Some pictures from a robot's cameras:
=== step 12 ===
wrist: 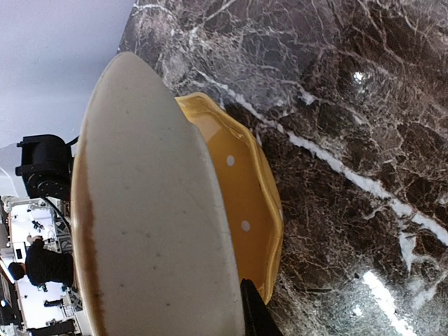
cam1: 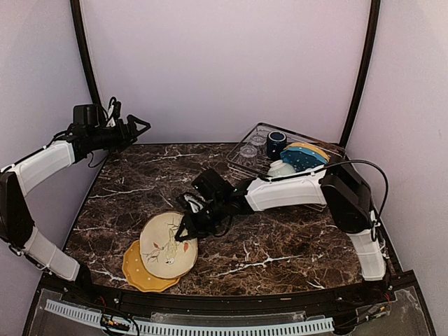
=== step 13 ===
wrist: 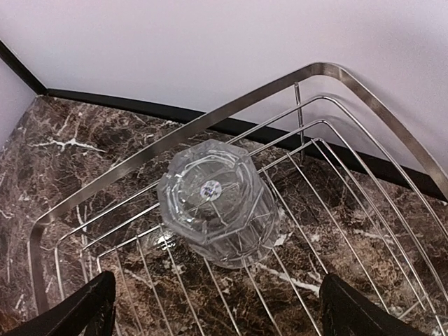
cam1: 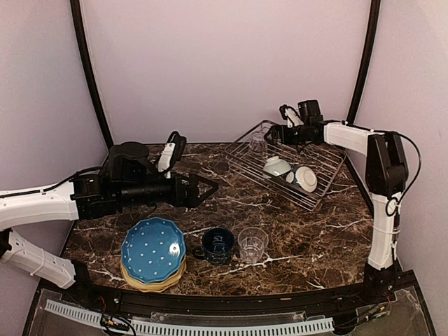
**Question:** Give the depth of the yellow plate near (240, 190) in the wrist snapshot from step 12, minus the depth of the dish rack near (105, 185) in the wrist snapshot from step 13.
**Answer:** -0.028 metres

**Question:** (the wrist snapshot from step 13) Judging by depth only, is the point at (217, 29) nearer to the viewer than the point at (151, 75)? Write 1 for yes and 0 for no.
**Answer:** 1

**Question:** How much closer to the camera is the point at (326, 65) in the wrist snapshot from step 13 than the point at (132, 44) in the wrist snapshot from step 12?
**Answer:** 0.149 metres

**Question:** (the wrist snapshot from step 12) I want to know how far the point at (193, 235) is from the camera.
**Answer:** 0.062 metres

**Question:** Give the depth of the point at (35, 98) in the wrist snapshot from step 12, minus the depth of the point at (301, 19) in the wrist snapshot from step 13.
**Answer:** 0.231 metres

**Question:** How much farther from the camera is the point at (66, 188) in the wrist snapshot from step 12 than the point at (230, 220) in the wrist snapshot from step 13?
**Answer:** 0.153 metres

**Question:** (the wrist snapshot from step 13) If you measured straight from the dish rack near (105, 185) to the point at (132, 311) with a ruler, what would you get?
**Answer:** 0.154 metres

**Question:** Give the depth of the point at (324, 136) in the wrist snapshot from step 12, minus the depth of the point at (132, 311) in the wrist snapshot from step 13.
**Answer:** -0.105 metres

